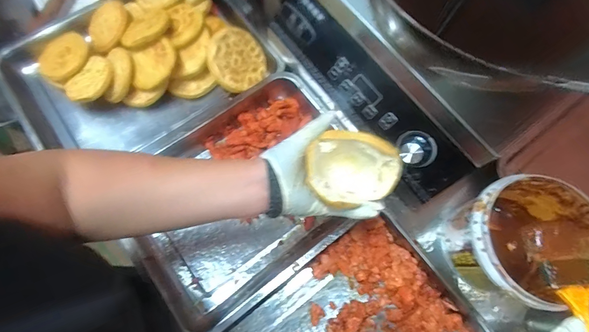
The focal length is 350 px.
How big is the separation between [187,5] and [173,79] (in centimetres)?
16.7

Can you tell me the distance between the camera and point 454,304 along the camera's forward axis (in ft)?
1.880

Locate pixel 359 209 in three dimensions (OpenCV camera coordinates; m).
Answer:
(0.076, 0.051, 0.416)

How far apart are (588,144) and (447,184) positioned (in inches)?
15.39

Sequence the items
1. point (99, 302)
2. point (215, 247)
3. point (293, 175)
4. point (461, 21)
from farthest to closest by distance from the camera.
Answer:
point (461, 21), point (215, 247), point (293, 175), point (99, 302)

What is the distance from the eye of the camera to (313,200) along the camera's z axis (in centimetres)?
40.3

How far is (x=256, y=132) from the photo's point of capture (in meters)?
0.636

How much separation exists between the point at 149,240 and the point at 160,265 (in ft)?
0.144

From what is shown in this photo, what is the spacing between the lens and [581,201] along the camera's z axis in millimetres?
513

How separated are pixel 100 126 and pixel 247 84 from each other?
289mm

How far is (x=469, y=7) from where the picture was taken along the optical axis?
837 mm

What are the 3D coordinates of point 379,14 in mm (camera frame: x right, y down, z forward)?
(137, -245, 563)

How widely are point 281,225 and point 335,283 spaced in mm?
127

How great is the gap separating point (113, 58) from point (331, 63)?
15.84 inches

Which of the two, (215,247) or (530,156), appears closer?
(215,247)

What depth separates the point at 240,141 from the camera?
60.6 cm

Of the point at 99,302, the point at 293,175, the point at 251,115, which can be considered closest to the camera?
the point at 99,302

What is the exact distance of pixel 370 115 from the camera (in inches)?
21.87

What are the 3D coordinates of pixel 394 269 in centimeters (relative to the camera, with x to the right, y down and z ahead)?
(15.9, 16.5, 57.3)

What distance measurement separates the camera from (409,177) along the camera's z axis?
21.31 inches

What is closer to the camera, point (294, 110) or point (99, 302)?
point (99, 302)

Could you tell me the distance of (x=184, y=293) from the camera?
544mm

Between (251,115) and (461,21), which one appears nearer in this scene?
(251,115)
